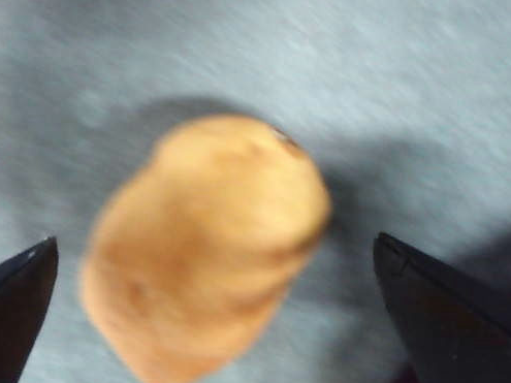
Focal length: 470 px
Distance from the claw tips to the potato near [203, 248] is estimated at 0.4 cm.
